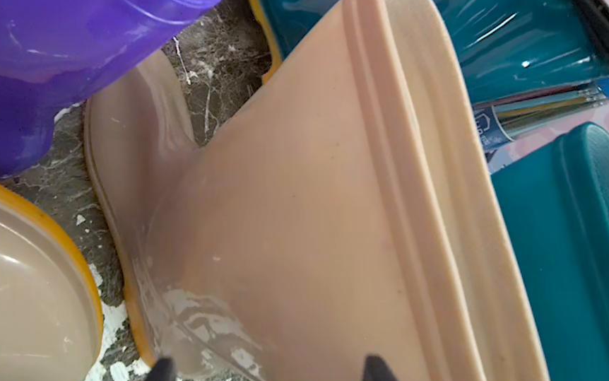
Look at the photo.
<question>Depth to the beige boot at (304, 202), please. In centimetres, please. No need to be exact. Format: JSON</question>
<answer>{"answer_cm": 20}</answer>
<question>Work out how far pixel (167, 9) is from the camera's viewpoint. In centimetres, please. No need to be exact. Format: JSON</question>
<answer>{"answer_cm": 13}</answer>
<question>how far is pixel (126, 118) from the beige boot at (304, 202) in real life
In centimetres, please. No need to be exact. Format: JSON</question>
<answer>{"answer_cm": 20}</answer>
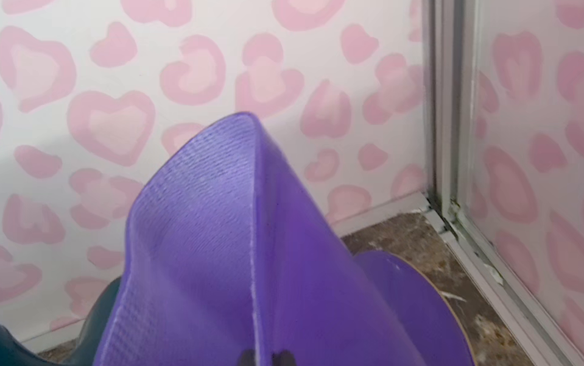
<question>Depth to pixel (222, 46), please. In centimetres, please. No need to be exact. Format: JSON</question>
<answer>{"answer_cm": 33}</answer>
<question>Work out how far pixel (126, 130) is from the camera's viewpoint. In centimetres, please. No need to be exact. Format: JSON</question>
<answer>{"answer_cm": 35}</answer>
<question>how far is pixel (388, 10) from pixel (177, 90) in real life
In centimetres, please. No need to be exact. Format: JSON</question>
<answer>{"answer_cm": 19}</answer>
